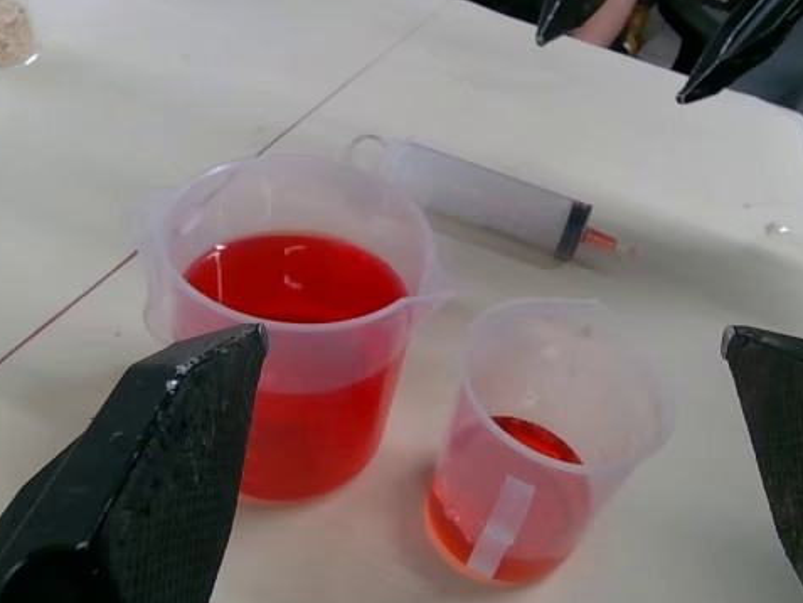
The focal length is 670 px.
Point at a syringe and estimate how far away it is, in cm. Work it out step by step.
Position in the image: (487, 201)
Endpoints: (458, 220), (478, 165)
Size in pixels = sqrt((478 - 458)**2 + (220 - 165)**2) = 59 px
Real size ~ 3.6 cm
Depth = focal length * real size / size in pixels = 670 * 3.6 / 59 = 40.9 cm
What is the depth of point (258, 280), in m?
0.26
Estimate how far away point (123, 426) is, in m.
0.07
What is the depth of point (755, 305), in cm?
40.0
